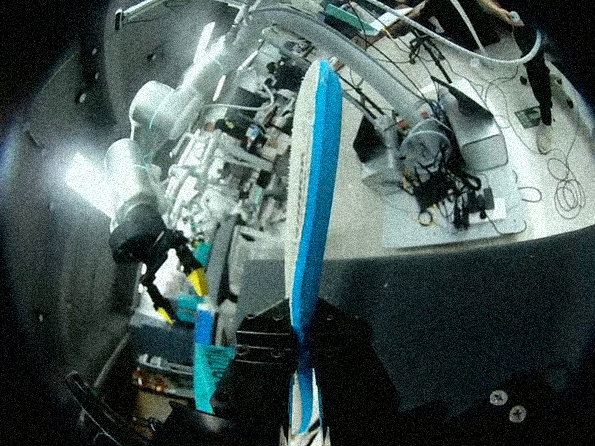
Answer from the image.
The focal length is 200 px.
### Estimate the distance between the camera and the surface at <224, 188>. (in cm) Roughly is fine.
362

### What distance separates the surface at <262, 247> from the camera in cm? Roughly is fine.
154

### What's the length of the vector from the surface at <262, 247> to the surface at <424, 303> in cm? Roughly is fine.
143

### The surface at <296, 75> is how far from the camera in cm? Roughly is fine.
285

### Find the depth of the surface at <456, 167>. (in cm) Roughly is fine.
70

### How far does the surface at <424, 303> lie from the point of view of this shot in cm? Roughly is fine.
19

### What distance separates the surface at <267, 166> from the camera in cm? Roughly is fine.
215

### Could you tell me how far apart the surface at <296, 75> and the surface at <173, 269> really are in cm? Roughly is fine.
544

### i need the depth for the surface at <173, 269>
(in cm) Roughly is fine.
440

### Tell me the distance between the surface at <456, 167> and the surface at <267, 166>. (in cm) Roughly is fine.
190

